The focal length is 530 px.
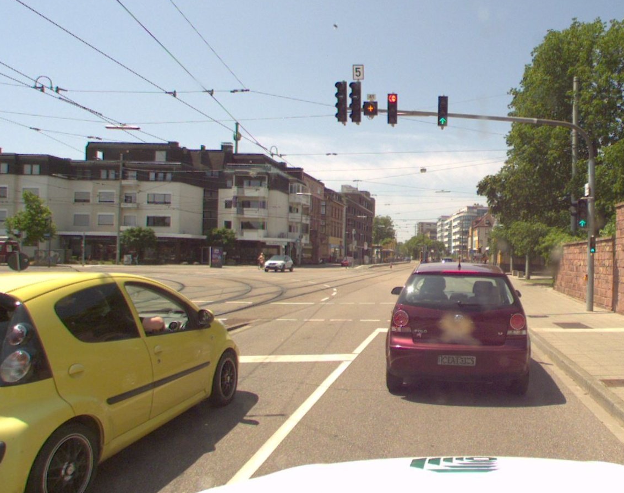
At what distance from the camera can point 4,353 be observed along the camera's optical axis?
3595 mm

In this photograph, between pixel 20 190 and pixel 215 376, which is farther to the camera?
pixel 20 190

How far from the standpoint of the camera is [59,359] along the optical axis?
3.69 metres

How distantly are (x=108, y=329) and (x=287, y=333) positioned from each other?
21.8 feet

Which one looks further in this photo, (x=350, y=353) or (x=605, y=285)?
(x=605, y=285)

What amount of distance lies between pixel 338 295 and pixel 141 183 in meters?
56.4

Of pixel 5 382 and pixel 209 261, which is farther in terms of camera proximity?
pixel 209 261

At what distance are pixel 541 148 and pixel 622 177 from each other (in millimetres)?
4989

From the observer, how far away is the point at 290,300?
19167 mm

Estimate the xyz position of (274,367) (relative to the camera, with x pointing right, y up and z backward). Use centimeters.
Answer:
(-42, -162, -754)

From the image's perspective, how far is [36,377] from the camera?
11.6 feet

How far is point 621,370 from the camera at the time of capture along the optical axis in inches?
234

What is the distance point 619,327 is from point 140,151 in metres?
72.9

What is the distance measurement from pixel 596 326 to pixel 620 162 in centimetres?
1060

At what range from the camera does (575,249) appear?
17.8 m

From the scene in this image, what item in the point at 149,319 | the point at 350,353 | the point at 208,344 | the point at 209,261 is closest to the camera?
the point at 149,319

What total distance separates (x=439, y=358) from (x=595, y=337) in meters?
4.92

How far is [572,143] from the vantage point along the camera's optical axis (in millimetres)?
22524

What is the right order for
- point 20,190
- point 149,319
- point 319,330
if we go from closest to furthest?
point 149,319
point 319,330
point 20,190

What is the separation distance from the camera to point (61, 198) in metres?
74.5

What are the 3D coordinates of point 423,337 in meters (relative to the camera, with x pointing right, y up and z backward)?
(1.19, -0.94, -5.47)

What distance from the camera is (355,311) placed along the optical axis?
14.8 m

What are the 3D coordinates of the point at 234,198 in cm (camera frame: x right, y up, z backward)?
(-923, 621, -7507)
